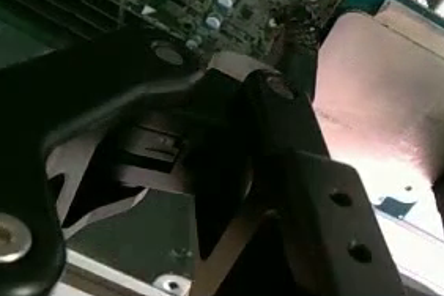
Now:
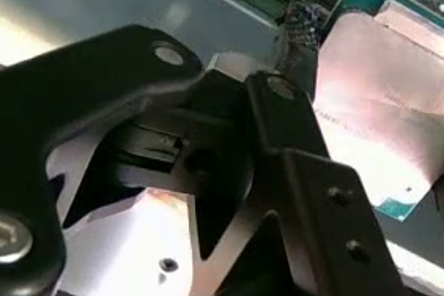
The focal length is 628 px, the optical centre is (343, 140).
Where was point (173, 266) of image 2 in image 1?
out of view
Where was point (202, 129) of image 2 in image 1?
on the gripper
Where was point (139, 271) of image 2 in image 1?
out of view
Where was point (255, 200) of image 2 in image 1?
on the gripper
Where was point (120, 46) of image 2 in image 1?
on the gripper
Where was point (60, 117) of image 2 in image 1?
on the gripper
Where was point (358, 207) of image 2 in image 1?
on the gripper
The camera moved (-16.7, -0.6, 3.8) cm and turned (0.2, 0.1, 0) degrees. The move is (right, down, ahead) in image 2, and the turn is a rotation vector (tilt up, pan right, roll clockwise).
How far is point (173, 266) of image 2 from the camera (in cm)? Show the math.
Match in image 1: out of view, so can't triangulate
Depth by eye ≈ 41.2 cm
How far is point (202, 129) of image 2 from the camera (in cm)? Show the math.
Match in image 1: it moves with the camera, so can't triangulate
Depth by eye ≈ 10.4 cm
